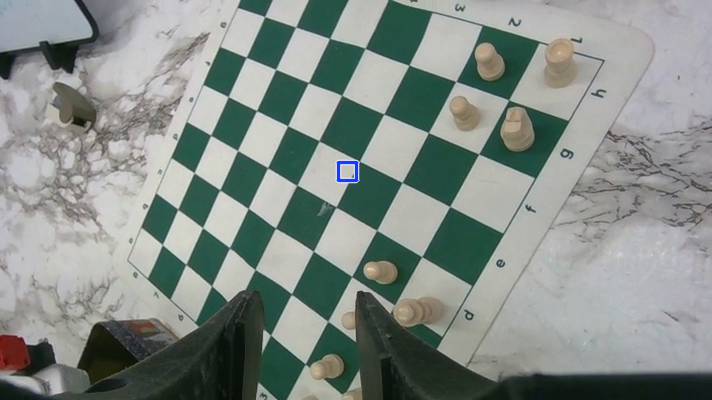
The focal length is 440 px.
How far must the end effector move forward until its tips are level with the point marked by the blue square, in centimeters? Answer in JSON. {"answer_cm": 16.4}
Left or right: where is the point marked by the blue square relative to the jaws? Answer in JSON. {"answer": "right"}
